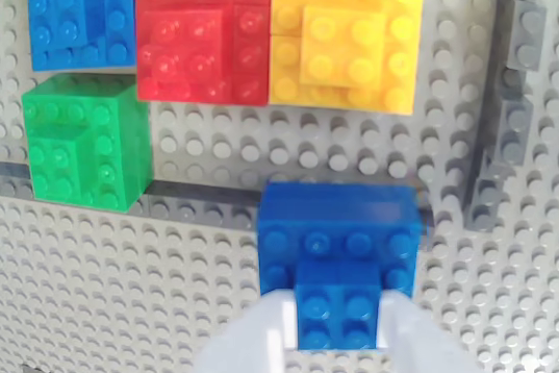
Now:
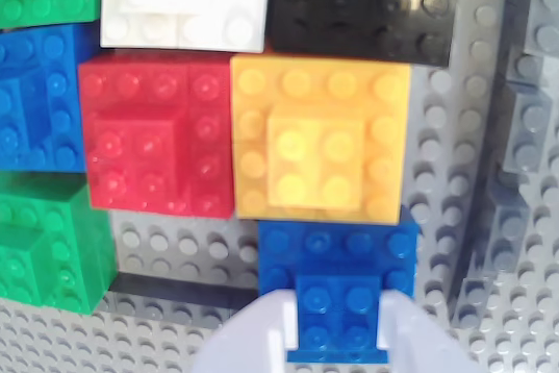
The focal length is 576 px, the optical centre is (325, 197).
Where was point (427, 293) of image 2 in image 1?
[443, 198]
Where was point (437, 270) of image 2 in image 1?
[452, 174]
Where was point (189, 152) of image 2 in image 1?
[233, 44]
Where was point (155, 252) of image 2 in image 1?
[191, 157]
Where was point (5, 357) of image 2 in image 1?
[31, 283]
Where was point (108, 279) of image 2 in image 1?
[144, 183]
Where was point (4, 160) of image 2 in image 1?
[57, 60]
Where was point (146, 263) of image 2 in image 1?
[181, 168]
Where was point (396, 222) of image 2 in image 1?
[410, 113]
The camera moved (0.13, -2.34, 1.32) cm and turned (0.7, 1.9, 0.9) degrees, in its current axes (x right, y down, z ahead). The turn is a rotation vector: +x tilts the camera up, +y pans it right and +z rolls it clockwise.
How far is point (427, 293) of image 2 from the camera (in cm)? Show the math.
Match in image 1: (443, 198)
Lens distortion: small
With the camera's turn undone = (443, 198) rotated by (-0.7, -1.9, -0.9) degrees = (423, 203)
Disparity in y = 203 - 293 = -90 px
Pixels from centre = 203 - 197 = 6 px
Depth = (focal length * move down - pixels from centre * move ahead) / disparity = (576 * (-2.34) - 6 * 1.32) / (-90) = (-1347.84 - 7.92) / (-90) = -1355.76 / (-90) = 15.1 cm
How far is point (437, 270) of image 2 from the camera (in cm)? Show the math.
Match in image 1: (452, 174)
Lens distortion: small
With the camera's turn undone = (452, 174) rotated by (-0.7, -1.9, -0.9) degrees = (432, 179)
Disparity in y = 179 - 270 = -91 px
Pixels from centre = 179 - 197 = -18 px
Depth = (focal length * move down - pixels from centre * move ahead) / disparity = (576 * (-2.34) - (-18) * 1.32) / (-91) = (-1347.84 - (-23.76)) / (-91) = -1324.08 / (-91) = 14.6 cm
